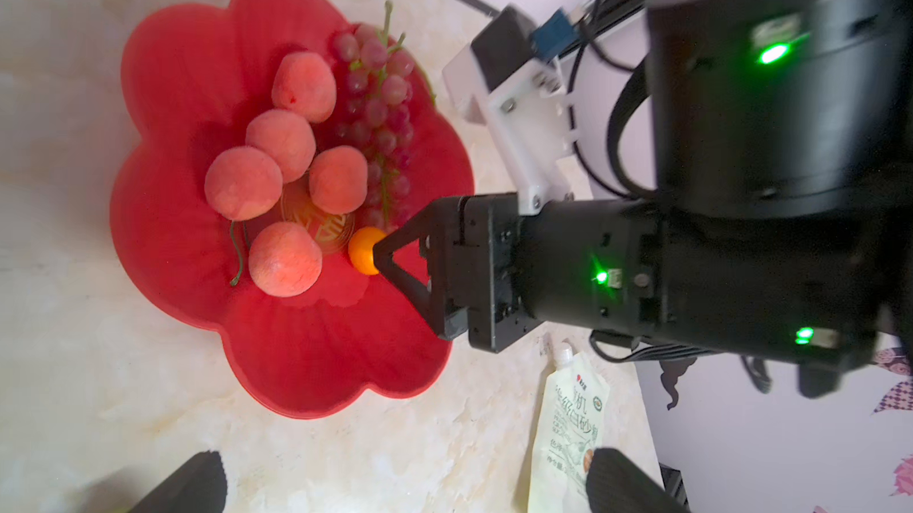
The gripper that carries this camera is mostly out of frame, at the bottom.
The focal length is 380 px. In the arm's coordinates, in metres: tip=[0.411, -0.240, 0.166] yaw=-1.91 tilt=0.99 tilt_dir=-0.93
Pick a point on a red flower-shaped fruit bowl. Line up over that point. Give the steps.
Red flower-shaped fruit bowl: pixel (342, 339)
Going straight down, the gripper lands at: (208, 428)
Error right in the picture ≈ 0.070 m
Error up in the picture ≈ 0.047 m
Picture right, in the arm's axes = (cos(yaw), sin(yaw)) = (cos(-1.91), sin(-1.91)) = (-0.333, -0.943)
Picture up, in the arm's axes = (-sin(yaw), cos(yaw)) = (0.943, -0.333)
Move = error right · picture right + error up · picture up = 0.070 · (-0.333, -0.943) + 0.047 · (0.943, -0.333) = (0.021, -0.082) m
New position = tip + move = (0.411, -0.240) + (0.021, -0.082) = (0.432, -0.322) m
Length of the move = √(0.021² + (-0.082)²) = 0.085 m
Lined up before the move (within 0.02 m)? 0.085 ≥ 0.02, so no
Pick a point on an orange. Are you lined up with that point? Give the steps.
Orange: pixel (360, 247)
Going straight down, the gripper lands at: (208, 428)
Error right in the picture ≈ 0.082 m
Error up in the picture ≈ 0.108 m
Picture right, in the arm's axes = (cos(yaw), sin(yaw)) = (cos(-1.91), sin(-1.91)) = (-0.333, -0.943)
Picture up, in the arm's axes = (-sin(yaw), cos(yaw)) = (0.943, -0.333)
Move = error right · picture right + error up · picture up = 0.082 · (-0.333, -0.943) + 0.108 · (0.943, -0.333) = (0.075, -0.113) m
New position = tip + move = (0.411, -0.240) + (0.075, -0.113) = (0.486, -0.353) m
Length of the move = √(0.075² + (-0.113)²) = 0.136 m
Lined up (within 0.02 m)? 0.136 ≥ 0.02, so no
